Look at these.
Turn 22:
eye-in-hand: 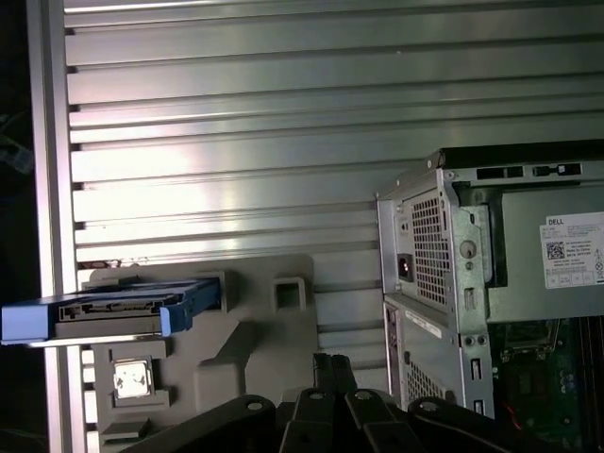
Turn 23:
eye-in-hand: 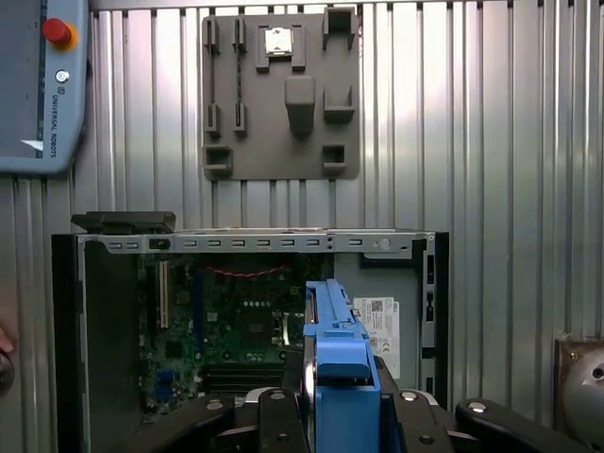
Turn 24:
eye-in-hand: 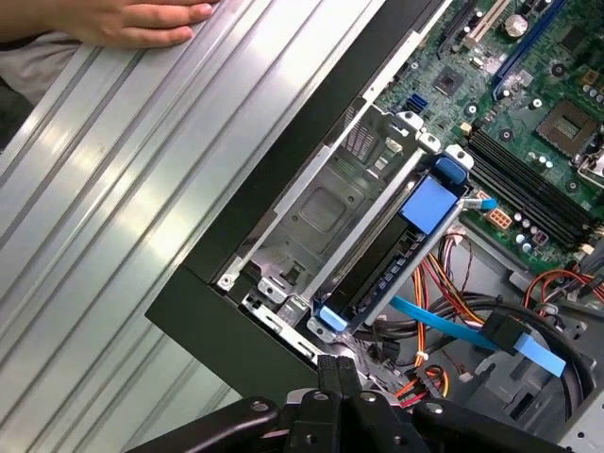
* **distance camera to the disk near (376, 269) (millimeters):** 213
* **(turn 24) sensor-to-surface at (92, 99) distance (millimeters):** 385
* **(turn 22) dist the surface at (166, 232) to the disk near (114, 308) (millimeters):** 164
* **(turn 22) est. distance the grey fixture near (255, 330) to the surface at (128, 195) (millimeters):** 185
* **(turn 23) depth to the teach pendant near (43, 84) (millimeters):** 476
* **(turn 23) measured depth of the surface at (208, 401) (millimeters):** 105
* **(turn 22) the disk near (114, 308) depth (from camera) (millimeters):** 216
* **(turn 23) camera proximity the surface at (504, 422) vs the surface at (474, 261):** surface at (504, 422)
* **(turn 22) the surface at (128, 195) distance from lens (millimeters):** 372
